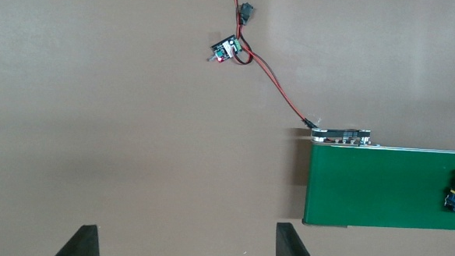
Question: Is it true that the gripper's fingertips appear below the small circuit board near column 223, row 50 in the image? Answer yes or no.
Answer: Yes

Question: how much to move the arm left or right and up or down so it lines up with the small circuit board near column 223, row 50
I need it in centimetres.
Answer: right: 3.9 and up: 15.0

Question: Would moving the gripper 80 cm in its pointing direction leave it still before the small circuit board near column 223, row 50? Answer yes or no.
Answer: No

